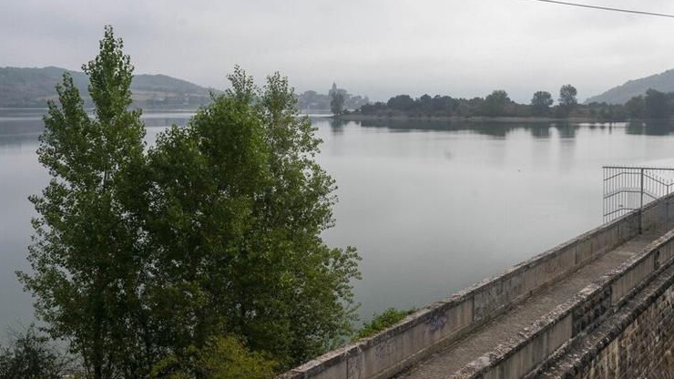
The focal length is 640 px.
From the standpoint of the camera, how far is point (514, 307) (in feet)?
35.7

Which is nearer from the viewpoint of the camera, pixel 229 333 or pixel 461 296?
pixel 461 296

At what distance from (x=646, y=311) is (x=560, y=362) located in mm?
3175

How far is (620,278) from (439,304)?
2.78 metres

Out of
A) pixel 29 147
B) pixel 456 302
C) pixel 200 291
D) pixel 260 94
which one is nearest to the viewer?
pixel 456 302

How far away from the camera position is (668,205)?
58.1ft

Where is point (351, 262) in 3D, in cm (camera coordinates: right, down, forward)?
(44, 208, 1855)

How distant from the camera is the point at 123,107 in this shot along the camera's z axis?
16.0 metres

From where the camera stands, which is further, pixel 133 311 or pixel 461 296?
pixel 133 311

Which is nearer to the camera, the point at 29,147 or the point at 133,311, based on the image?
the point at 133,311

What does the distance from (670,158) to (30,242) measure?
60.5 meters

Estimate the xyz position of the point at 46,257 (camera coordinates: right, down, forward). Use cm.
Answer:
(-677, 156, 1612)

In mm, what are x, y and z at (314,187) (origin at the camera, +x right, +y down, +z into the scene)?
(-583, -77, 17815)

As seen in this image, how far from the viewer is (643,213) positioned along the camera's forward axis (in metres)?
16.9

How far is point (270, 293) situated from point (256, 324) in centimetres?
74

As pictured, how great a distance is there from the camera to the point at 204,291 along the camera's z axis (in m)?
14.5

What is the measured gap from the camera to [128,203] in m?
14.8

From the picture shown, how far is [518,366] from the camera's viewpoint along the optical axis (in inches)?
277

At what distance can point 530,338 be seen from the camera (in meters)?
7.21

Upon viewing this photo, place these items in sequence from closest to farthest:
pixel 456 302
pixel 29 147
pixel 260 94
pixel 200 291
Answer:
pixel 456 302
pixel 200 291
pixel 260 94
pixel 29 147

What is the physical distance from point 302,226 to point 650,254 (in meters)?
9.25

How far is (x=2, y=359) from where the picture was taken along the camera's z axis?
54.1 ft

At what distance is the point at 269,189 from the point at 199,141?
8.63 ft
